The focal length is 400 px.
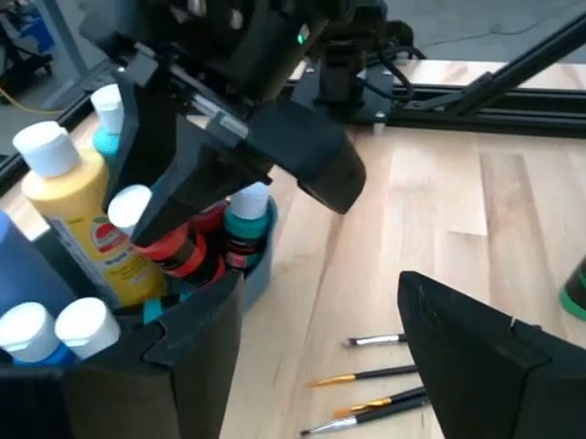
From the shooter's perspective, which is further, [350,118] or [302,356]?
[350,118]

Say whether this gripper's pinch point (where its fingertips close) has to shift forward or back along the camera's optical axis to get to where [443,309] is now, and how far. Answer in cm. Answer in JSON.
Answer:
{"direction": "back", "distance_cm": 2.9}

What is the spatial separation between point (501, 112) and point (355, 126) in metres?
0.166

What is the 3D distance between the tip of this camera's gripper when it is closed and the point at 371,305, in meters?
0.216

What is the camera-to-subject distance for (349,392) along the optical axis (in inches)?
10.56

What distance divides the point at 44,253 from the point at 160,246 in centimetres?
11.3

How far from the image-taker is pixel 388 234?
0.363m

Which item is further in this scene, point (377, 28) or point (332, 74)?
point (332, 74)

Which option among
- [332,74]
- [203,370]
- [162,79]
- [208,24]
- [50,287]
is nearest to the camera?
[203,370]

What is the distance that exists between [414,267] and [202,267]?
6.99 inches

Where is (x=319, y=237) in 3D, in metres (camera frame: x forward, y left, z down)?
(0.368, -0.024, 0.016)

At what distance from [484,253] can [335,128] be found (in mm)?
244

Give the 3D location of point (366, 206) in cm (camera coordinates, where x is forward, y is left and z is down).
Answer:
(39.1, -7.3, -1.3)

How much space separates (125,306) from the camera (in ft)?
0.984

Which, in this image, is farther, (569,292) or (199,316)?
(569,292)

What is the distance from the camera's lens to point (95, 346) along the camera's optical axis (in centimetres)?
20.7

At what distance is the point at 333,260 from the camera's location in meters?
0.348

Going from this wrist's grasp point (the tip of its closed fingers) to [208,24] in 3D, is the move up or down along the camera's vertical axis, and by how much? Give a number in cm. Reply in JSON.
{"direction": "up", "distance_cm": 9.9}

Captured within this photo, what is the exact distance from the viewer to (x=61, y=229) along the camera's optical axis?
9.47 inches

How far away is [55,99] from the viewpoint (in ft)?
7.959

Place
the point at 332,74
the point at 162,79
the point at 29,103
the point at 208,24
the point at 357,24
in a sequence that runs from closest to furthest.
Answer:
the point at 208,24 → the point at 162,79 → the point at 357,24 → the point at 332,74 → the point at 29,103

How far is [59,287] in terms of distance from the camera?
24.9 centimetres

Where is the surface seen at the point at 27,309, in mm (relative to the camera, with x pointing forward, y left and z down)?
(213, 146, 49)

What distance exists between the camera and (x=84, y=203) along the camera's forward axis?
235 mm

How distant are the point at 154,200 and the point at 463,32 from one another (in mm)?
3109

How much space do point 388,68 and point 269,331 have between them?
1.224ft

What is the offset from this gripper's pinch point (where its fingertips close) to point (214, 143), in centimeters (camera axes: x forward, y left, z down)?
(6.9, 4.4, -5.5)
